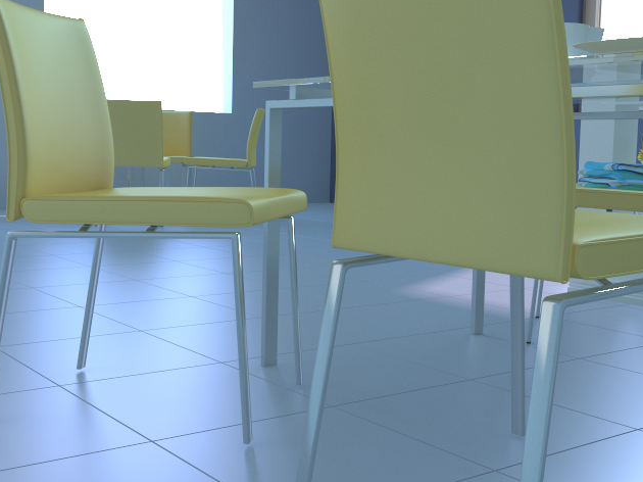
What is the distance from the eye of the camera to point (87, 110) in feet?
5.56

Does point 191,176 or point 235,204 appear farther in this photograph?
point 191,176

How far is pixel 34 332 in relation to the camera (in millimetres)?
2197

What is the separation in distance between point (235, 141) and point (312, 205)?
2.63ft

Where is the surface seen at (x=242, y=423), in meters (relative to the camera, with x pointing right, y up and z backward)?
(-0.12, -0.28, -1.39)

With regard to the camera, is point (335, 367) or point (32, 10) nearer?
point (32, 10)

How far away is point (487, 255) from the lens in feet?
3.14

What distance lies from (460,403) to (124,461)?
0.64 m

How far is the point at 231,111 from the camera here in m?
7.03

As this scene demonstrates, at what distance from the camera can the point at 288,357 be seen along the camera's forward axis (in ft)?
6.54

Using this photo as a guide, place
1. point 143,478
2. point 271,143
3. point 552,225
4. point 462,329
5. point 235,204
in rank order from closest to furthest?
point 552,225 < point 143,478 < point 235,204 < point 271,143 < point 462,329

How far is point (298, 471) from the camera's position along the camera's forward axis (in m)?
1.19

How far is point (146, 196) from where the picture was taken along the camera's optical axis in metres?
1.40

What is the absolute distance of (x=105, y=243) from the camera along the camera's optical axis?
416 cm

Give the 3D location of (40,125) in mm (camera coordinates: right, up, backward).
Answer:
(-469, 194, -1514)

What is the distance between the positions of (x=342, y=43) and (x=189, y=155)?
5.44 metres

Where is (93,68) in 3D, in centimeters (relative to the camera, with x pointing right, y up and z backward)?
(-44, 33, -173)

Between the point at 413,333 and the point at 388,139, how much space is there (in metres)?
1.28

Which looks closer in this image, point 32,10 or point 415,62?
point 415,62

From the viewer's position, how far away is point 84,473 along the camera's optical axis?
4.18 ft

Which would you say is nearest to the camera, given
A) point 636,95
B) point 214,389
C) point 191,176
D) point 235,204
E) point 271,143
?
point 636,95

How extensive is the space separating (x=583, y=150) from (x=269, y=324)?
149 centimetres

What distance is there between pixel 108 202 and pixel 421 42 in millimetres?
630
